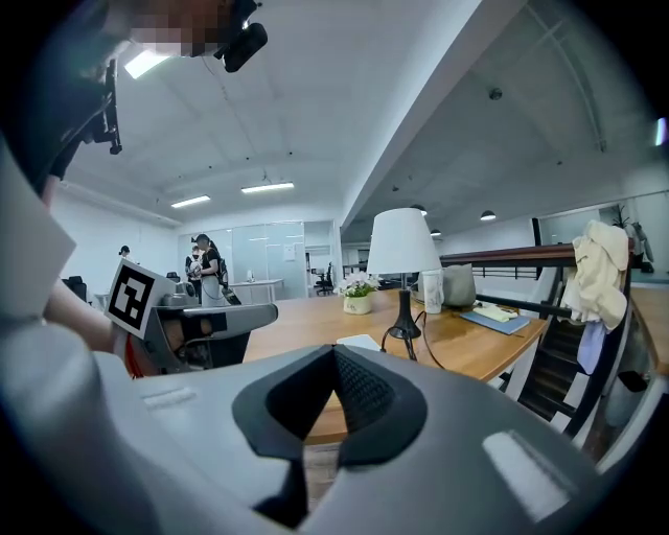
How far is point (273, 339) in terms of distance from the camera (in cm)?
47.9

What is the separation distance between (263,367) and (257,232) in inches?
185.61

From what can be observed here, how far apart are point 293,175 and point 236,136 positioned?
1793 mm

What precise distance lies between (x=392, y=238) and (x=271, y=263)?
4.254m

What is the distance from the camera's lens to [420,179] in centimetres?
344.9

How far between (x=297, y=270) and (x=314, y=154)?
9.835 feet

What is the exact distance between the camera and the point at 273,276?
13.674ft

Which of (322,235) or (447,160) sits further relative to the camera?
(322,235)

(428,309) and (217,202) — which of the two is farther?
(217,202)

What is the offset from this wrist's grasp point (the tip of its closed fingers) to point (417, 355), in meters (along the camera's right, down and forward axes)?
(0.201, 0.156, 0.212)

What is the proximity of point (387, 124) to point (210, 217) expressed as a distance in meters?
5.011

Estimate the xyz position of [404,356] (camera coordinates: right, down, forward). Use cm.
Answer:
(16.0, 20.9, 32.1)

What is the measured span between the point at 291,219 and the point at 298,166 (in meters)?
1.453

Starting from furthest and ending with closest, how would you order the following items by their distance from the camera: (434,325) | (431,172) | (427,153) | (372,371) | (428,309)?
(431,172), (427,153), (428,309), (434,325), (372,371)

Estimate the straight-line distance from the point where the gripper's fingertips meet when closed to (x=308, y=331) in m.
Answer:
0.467

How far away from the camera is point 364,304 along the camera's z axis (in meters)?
0.684

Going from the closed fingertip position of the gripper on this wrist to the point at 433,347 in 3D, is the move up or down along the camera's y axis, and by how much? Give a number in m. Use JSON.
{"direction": "down", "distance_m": 0.152}

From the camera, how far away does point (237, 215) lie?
4.027 metres

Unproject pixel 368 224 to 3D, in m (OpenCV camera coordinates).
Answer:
(1.328, -1.706, 6.052)

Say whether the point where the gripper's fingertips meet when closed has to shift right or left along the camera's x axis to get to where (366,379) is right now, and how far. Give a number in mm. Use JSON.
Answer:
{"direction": "right", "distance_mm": 24}

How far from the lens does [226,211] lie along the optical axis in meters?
3.959

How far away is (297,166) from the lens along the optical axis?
3.632 metres

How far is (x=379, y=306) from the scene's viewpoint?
0.770 meters

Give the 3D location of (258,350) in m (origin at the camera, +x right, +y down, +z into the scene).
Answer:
(-0.221, 0.243, 0.401)

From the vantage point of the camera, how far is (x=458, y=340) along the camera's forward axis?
0.342m

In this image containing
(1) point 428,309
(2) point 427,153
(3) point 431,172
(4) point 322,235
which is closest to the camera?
(1) point 428,309
